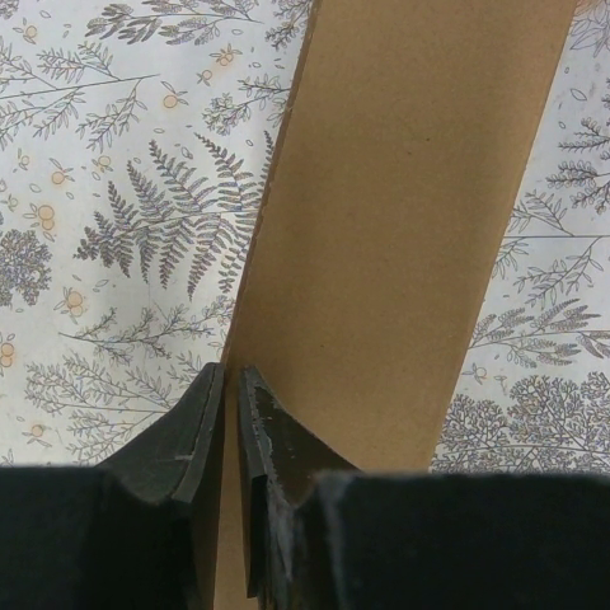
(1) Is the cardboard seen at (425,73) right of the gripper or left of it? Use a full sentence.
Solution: Relative to the end effector, the cardboard seen at (425,73) falls on the right.
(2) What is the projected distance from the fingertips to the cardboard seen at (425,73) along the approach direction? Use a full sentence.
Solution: For the fingertips to be even with the cardboard seen at (425,73), the arm must advance 5.6 cm.
